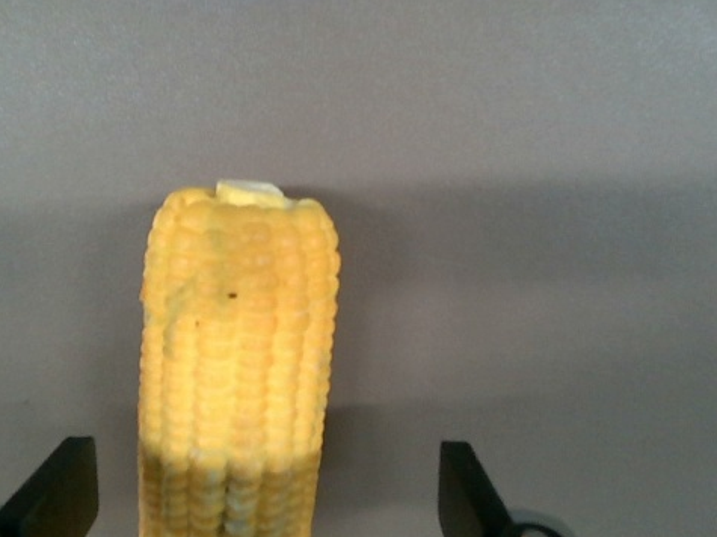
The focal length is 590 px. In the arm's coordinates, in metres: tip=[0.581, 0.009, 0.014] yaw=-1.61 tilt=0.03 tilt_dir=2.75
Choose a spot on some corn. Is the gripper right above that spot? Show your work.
Corn: at (242, 261)
Where the gripper would land: (273, 454)
Error right in the picture ≈ -0.003 m
Error up in the picture ≈ 0.060 m
Picture right, in the arm's axes = (cos(yaw), sin(yaw)) = (cos(-1.61), sin(-1.61)) = (-0.039, -0.999)
Picture up, in the arm's axes = (-sin(yaw), cos(yaw)) = (0.999, -0.039)
Move = error right * picture right + error up * picture up = -0.003 * (-0.039, -0.999) + 0.060 * (0.999, -0.039) = (0.060, 0.001) m
New position = tip + move = (0.581, 0.009) + (0.060, 0.001) = (0.641, 0.010) m
Length of the move = sqrt(0.060^2 + 0.001^2) = 0.060 m
Lined up (within 0.02 m)? 0.060 >= 0.02, so no
